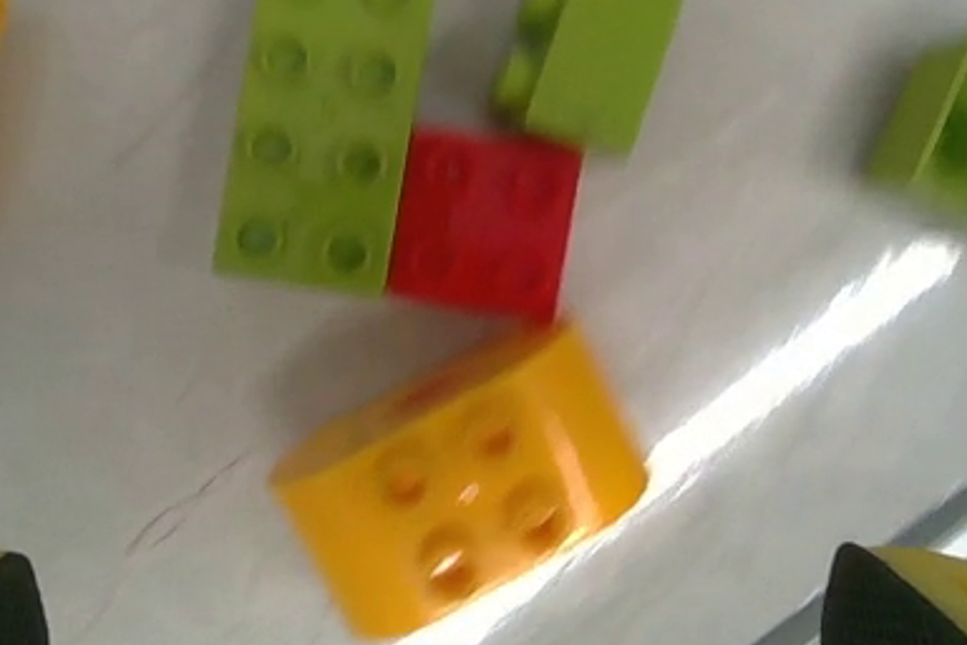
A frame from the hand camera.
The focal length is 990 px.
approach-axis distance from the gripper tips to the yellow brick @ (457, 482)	58 mm
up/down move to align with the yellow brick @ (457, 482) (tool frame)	Down 35 mm
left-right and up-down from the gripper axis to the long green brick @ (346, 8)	Left 14 mm, then up 30 mm
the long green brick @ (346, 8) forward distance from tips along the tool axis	108 mm
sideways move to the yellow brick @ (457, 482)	Right 5 mm
